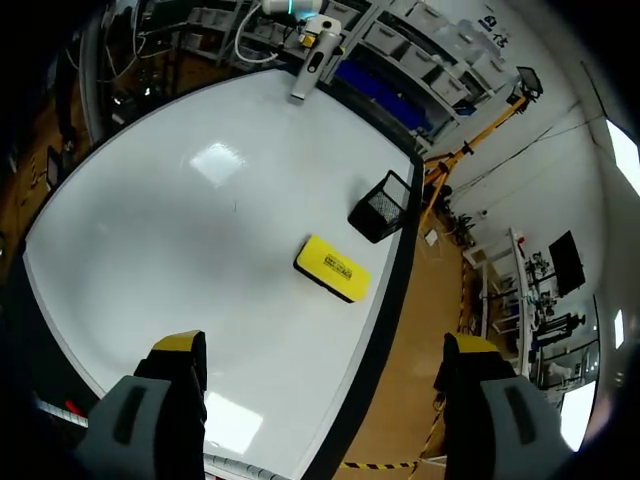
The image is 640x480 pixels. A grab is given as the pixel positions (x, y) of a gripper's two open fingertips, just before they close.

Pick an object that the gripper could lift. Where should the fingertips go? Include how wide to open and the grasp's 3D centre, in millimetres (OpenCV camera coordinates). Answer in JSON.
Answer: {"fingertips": [[319, 300], [338, 249]], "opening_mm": 89, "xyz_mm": [6, 42, 304]}

